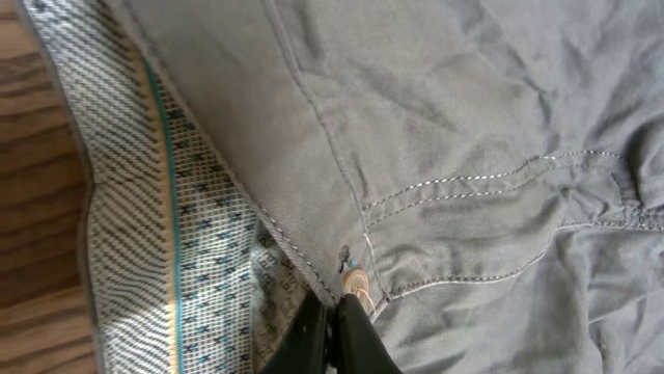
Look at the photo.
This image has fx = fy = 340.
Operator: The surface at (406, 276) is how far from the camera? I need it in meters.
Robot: 0.135 meters.
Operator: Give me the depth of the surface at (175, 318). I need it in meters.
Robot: 0.101 meters.
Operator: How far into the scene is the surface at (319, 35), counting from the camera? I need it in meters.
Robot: 0.109 meters.
